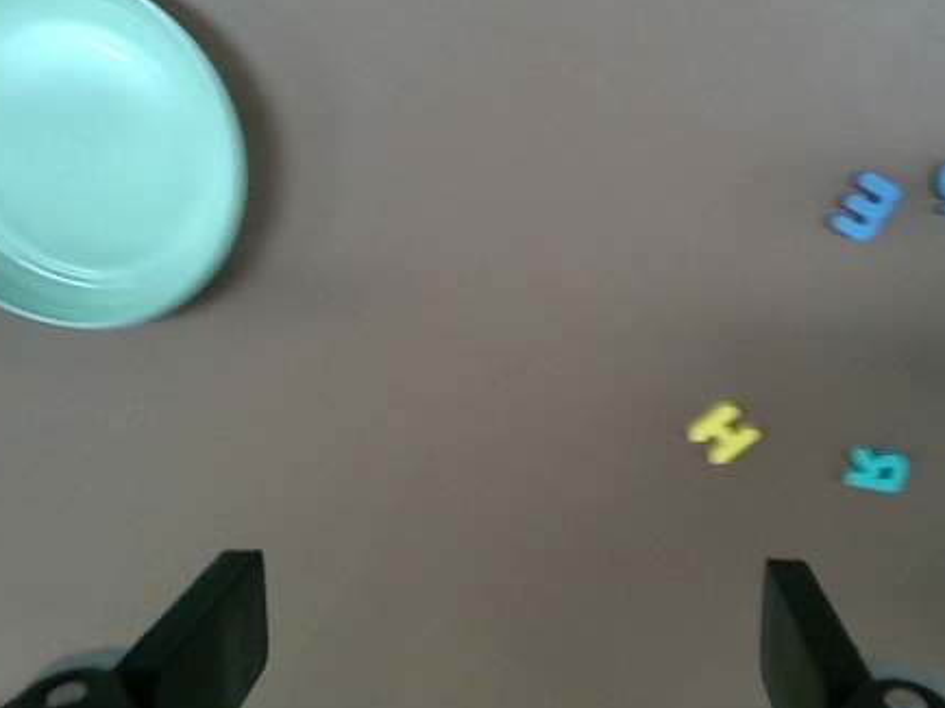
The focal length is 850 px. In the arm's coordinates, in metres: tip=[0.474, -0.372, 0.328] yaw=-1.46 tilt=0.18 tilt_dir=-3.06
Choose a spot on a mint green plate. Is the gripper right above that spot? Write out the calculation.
Mint green plate: at (55, 138)
Spot straight below the gripper: (552, 234)
Offset right in the image ≈ -0.277 m
Offset up in the image ≈ 0.062 m
Image right, in the arm's axes = (cos(yaw), sin(yaw)) = (cos(-1.46), sin(-1.46)) = (0.111, -0.994)
Image up, in the arm's axes = (-sin(yaw), cos(yaw)) = (0.994, 0.111)
Move = offset right × image right + offset up × image up = -0.277 × (0.111, -0.994) + 0.062 × (0.994, 0.111) = (0.031, 0.282) m
Target = tip + move = (0.474, -0.372) + (0.031, 0.282) = (0.505, -0.090) m
Length of the move = √(0.031² + 0.282²) = 0.284 m
Lined up (within 0.02 m)? 0.284 ≥ 0.02, so no
